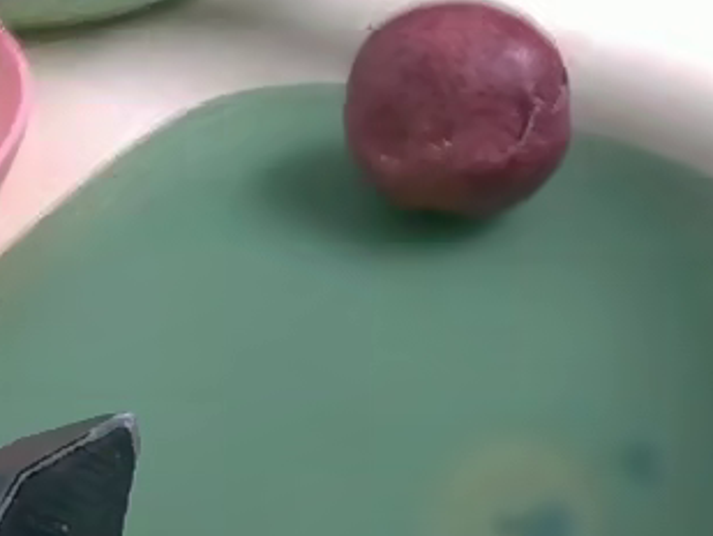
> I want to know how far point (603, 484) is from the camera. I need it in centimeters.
20.0cm.
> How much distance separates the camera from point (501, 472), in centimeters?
20.2cm.
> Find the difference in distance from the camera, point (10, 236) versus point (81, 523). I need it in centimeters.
18.3cm.
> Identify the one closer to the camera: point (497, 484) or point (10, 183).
Point (497, 484).
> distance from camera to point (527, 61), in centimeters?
25.6cm.
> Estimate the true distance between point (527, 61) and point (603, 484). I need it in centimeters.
11.9cm.
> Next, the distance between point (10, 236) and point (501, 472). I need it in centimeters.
15.9cm.
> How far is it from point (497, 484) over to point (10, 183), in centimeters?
18.1cm.
